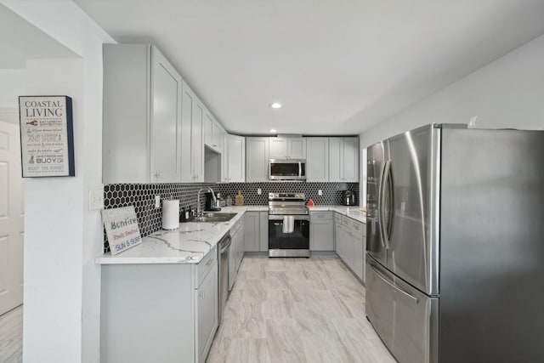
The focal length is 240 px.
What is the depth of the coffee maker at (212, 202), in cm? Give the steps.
Endpoints: (212, 191), (212, 211)
Physical size: about 34.0 cm
Size in pixels = 211 - 191 = 20 px
Depth = focal length * physical size / size in pixels = 240 * 34.0 / 20 = 408.0 cm
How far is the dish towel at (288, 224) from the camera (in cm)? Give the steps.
Endpoints: (288, 215), (288, 233)
Physical size: about 32.6 cm
Size in pixels = 233 - 215 = 18 px
Depth = focal length * physical size / size in pixels = 240 * 32.6 / 18 = 434.7 cm
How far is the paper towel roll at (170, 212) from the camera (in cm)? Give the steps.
Endpoints: (170, 199), (170, 230)
Physical size: about 30.7 cm
Size in pixels = 230 - 199 = 31 px
Depth = focal length * physical size / size in pixels = 240 * 30.7 / 31 = 237.7 cm
